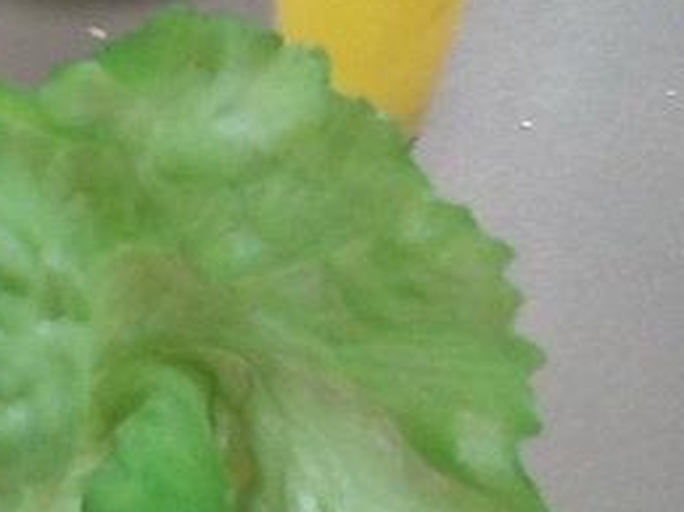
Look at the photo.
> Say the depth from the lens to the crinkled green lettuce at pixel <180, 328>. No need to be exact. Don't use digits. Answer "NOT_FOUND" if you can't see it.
One hundred fifty-six millimetres
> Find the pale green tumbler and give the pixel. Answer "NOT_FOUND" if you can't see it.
NOT_FOUND
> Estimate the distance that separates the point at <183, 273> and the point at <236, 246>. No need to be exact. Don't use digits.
Nine millimetres
